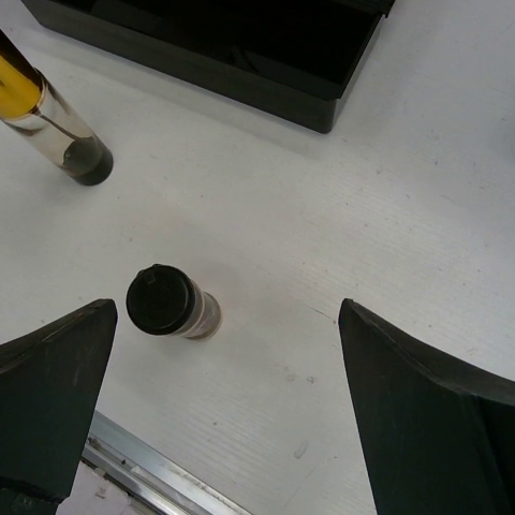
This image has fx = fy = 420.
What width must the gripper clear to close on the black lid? around 39 millimeters
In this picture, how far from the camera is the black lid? around 242 millimeters
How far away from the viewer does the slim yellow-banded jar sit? around 251 millimeters
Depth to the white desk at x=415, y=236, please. around 337 millimeters
